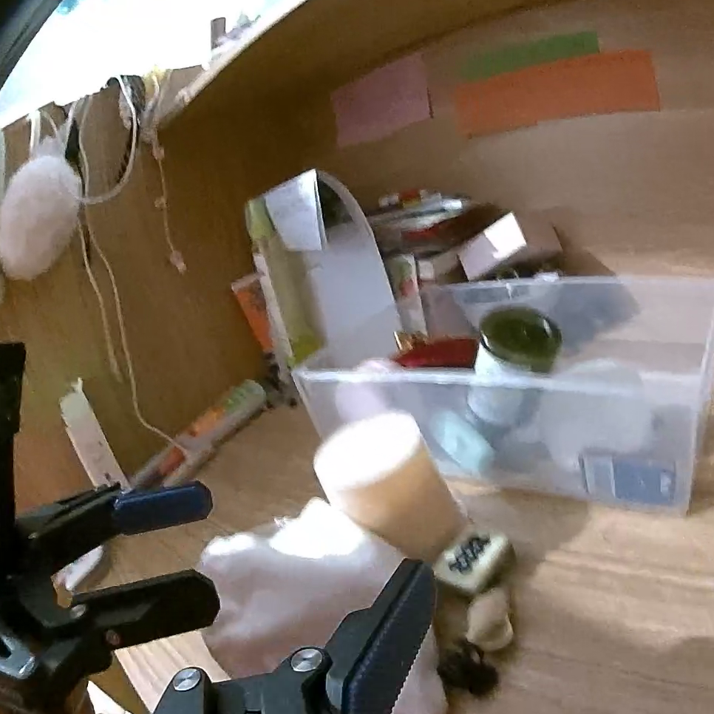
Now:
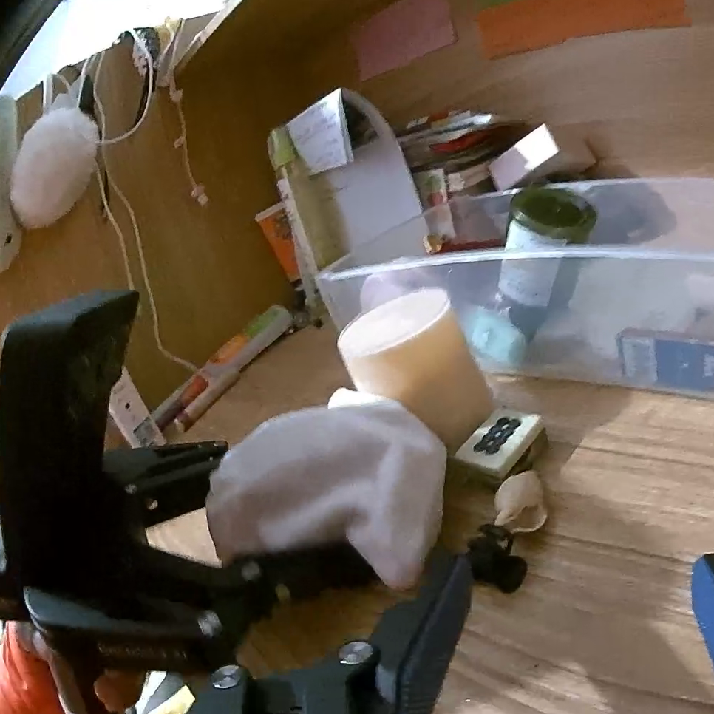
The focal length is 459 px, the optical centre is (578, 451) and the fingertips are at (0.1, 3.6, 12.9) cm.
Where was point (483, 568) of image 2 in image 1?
[456, 676]
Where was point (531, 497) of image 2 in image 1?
[500, 614]
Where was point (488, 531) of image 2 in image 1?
[463, 645]
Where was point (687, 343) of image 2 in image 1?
[644, 465]
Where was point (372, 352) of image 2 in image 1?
[347, 487]
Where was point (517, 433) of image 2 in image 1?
[486, 553]
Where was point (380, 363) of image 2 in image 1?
[355, 497]
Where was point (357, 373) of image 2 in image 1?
[332, 497]
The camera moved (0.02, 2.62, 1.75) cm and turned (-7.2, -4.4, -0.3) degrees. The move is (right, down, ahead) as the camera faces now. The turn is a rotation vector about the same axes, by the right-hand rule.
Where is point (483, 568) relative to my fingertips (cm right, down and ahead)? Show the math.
Same point in image 1: (456, 676)
Lens distortion: too large to triangulate
Depth ≈ 14.8 cm
Right of the camera ≈ -3.2 cm
Down from the camera ≈ 3.9 cm
From the fingertips = (right, down, depth) - fingertips = (-3.2, 3.9, 14.8) - (0.1, 3.6, 12.9) = (-3.3, 0.3, 1.9) cm
Between the fingers? no
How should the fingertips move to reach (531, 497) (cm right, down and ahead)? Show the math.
Same point in image 1: (500, 614)
Lens distortion: too large to triangulate
Depth ≈ 16.5 cm
Right of the camera = (x - centre x) * depth / focal length = (531 - 578) * 16.5 / 459 = -1.7 cm
Down from the camera = (y - centre y) * depth / focal length = (497 - 451) * 16.5 / 459 = 1.7 cm
From the fingertips = (right, down, depth) - fingertips = (-1.7, 1.7, 16.5) - (0.1, 3.6, 12.9) = (-1.8, -1.9, 3.6) cm
Between the fingers? no
